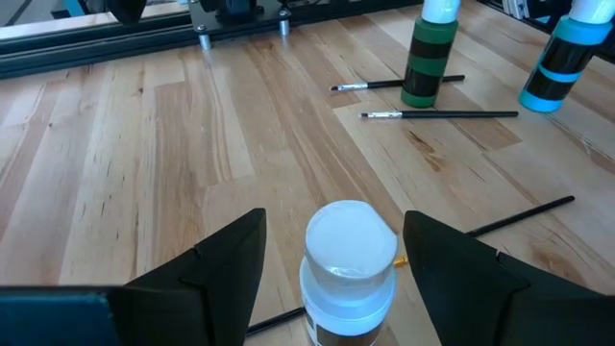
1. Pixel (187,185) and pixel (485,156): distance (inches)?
Roughly 9.3 inches
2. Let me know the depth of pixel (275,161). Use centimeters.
Roughly 25.4 centimeters
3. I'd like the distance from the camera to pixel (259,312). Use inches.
Roughly 6.8 inches
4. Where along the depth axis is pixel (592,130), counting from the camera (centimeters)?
Roughly 26.4 centimeters
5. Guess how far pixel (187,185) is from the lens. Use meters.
Roughly 0.240 meters
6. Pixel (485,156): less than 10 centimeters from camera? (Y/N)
N
